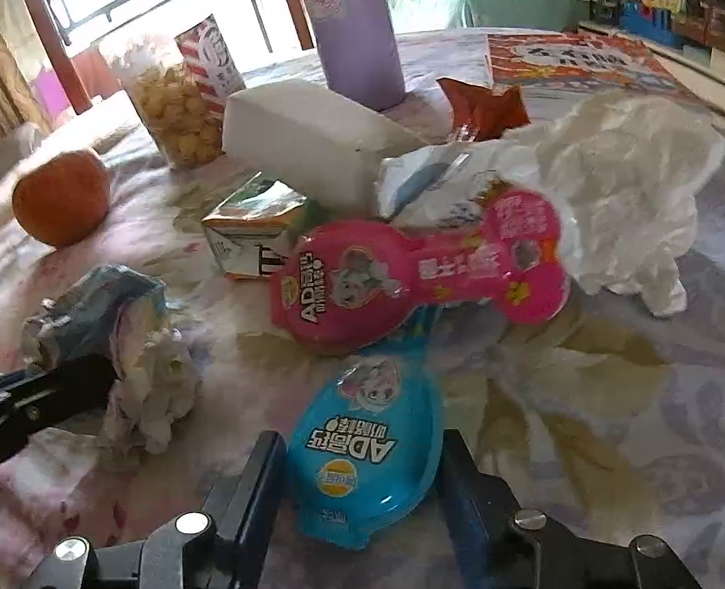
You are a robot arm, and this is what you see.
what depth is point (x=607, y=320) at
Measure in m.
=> Point (x=607, y=320) sits about 0.130 m away.
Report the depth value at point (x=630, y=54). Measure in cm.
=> Looks like 26.8 cm.
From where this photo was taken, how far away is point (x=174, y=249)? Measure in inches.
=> Roughly 8.8 in from the viewpoint.
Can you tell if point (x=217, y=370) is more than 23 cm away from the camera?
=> Nope.
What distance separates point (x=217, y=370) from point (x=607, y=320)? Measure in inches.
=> It's about 5.7 in.
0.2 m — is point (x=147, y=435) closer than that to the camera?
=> Yep.
